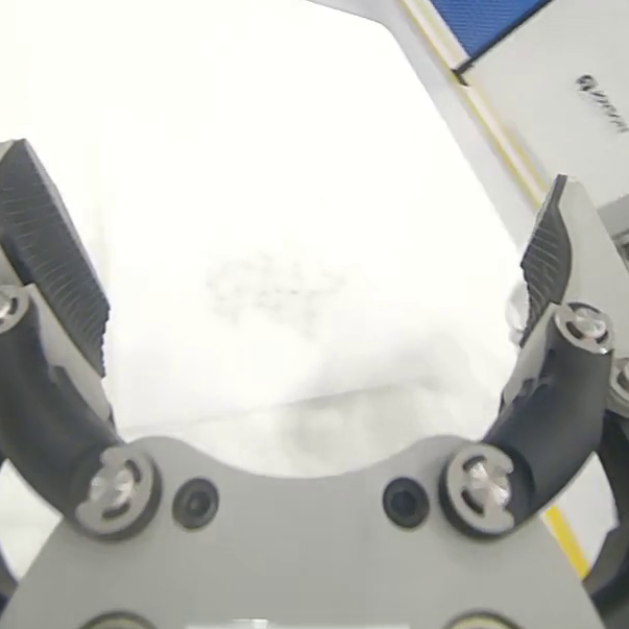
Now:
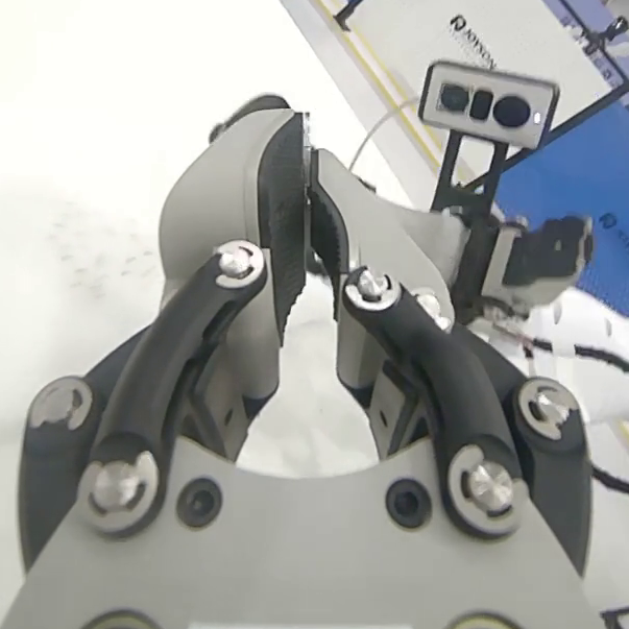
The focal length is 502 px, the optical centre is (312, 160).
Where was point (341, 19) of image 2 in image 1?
[459, 73]
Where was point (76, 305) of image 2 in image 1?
[216, 329]
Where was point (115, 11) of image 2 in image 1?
[263, 66]
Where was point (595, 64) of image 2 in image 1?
out of view
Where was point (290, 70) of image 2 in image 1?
[414, 126]
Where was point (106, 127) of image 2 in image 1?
[251, 171]
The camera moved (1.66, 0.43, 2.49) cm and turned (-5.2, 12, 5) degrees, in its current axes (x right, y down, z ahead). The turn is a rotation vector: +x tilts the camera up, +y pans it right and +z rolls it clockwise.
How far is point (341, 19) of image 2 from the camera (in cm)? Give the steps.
Same point in image 1: (459, 73)
Lens distortion: small
Corrected for the turn = (459, 73) rotated by (5.2, -12, -5) degrees = (342, 21)
Disparity in y = 21 - 19 = 2 px, too small to triangulate
Depth ≈ 329.4 cm
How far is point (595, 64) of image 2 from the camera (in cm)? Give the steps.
Same point in image 1: out of view, so can't triangulate
Depth ≈ 269.9 cm
